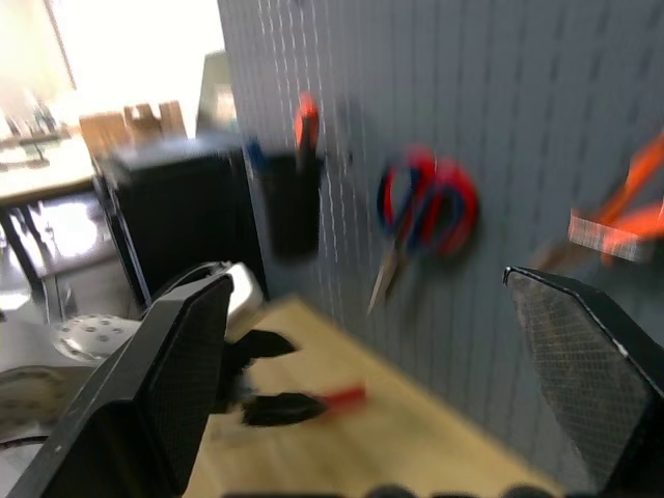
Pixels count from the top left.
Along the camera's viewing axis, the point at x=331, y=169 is 48 cm out.
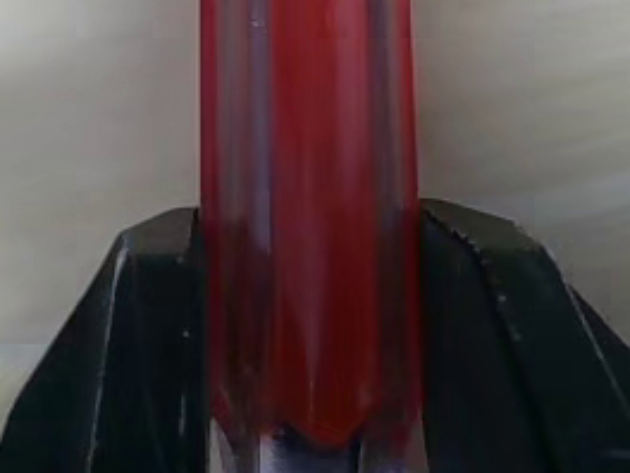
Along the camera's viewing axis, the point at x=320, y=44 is 9 cm out.
